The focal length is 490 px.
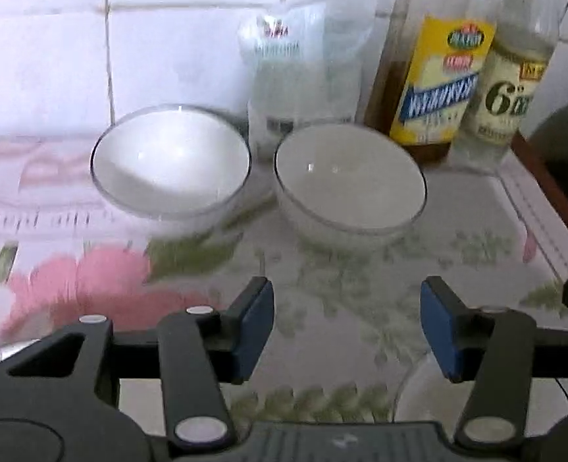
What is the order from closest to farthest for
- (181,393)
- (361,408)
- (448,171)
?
(181,393) → (361,408) → (448,171)

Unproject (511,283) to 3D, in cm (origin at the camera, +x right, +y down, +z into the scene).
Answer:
(19.3, 4.9, 39.1)

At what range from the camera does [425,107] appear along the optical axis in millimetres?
417

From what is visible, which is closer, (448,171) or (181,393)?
(181,393)

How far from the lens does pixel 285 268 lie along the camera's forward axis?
0.377 m

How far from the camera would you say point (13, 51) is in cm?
36.4

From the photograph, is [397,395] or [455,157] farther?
[455,157]

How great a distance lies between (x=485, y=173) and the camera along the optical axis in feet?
1.585

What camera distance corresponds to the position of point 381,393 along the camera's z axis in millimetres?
317

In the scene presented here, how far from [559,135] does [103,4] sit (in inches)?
22.25

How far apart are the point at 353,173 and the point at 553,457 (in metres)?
0.365

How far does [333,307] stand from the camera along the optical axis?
1.176 feet

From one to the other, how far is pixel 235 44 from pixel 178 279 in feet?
0.673

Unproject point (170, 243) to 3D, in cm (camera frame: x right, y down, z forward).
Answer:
(-8.9, 1.1, 37.9)

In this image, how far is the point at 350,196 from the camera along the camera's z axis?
1.337 feet

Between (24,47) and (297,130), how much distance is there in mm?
251

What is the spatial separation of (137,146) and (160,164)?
25 mm

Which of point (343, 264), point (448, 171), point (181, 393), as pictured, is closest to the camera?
point (181, 393)

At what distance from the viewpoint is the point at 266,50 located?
375 mm

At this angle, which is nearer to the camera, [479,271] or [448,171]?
[479,271]

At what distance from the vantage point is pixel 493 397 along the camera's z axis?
6.8 centimetres

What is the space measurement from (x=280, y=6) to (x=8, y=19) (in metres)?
0.236

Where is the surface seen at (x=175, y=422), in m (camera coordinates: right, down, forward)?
(-0.016, 0.028, 0.067)
